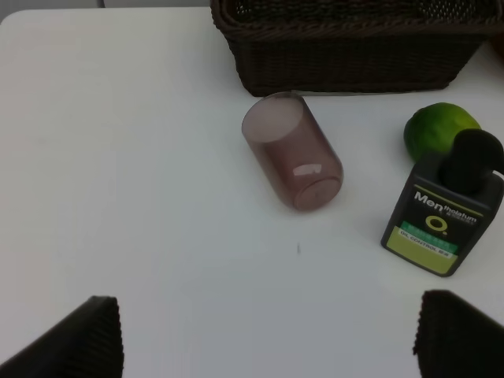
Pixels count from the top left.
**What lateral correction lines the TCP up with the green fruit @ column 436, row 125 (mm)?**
About 164 millimeters to the right, I think.

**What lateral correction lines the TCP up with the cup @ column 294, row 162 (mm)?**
About 30 millimeters to the right, I think.

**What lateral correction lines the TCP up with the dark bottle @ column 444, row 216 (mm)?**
About 133 millimeters to the right, I think.

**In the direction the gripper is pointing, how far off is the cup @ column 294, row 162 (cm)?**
28.0 centimeters ahead.

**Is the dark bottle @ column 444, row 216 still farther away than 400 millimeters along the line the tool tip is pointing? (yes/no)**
No.

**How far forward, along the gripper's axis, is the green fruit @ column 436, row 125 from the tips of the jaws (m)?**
Approximately 0.328 meters.

